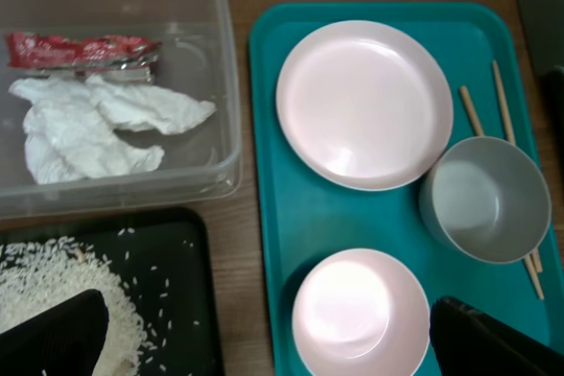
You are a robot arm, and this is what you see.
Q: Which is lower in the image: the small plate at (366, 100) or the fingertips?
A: The fingertips
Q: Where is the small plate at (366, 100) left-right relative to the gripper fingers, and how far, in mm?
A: Right by 105 millimetres
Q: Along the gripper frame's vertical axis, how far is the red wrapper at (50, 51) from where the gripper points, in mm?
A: Up by 50 millimetres
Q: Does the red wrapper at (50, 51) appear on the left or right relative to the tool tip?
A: Left
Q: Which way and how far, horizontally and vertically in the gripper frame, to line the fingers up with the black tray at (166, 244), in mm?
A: Left by 99 millimetres, down by 118 millimetres
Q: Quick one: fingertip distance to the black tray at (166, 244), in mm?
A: 249 millimetres
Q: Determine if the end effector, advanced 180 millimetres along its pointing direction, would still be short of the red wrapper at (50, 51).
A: Yes
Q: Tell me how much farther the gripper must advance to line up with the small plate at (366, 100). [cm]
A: 30.5 centimetres
